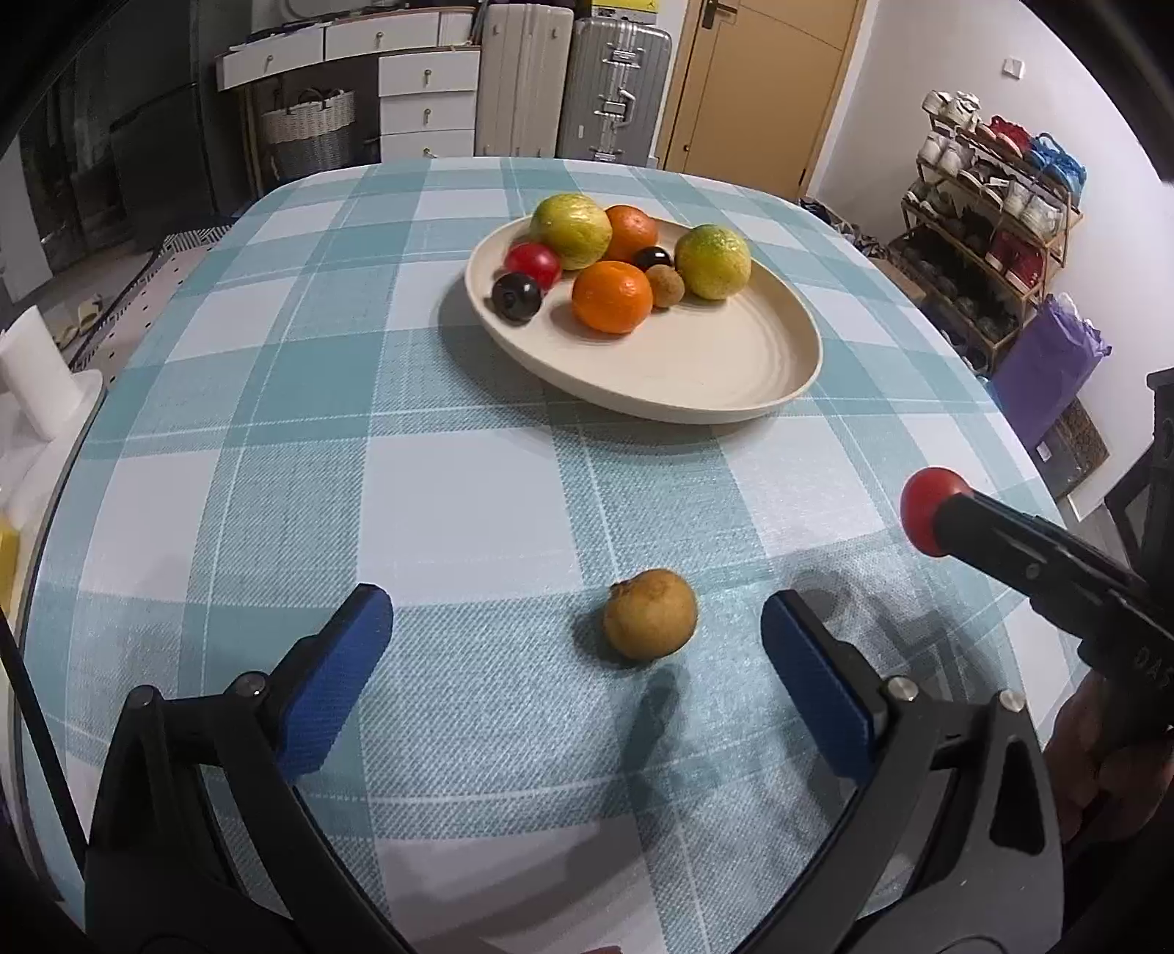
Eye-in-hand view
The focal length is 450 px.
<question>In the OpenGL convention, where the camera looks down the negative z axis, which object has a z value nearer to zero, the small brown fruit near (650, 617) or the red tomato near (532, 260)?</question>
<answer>The small brown fruit</answer>
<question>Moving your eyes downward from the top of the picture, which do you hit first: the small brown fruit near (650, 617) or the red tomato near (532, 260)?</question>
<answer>The red tomato</answer>
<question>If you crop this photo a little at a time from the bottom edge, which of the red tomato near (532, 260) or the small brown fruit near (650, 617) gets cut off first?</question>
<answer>The small brown fruit</answer>
